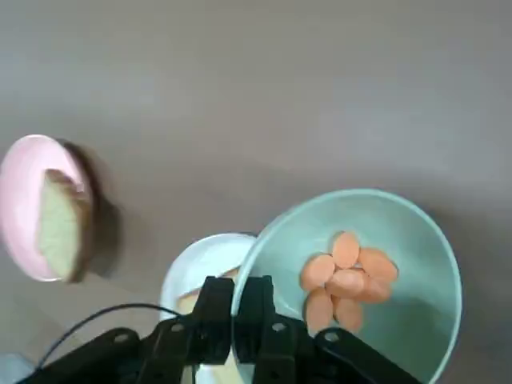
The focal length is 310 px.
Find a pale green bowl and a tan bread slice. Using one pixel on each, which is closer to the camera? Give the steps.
Pale green bowl: pixel (413, 328), depth ≈ 16.3 cm
Tan bread slice: pixel (65, 212), depth ≈ 35.6 cm
Comparison: 16.3 < 35.6
Closer: pale green bowl
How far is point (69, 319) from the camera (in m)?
0.45
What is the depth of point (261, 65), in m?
0.29
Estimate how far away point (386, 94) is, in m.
0.24
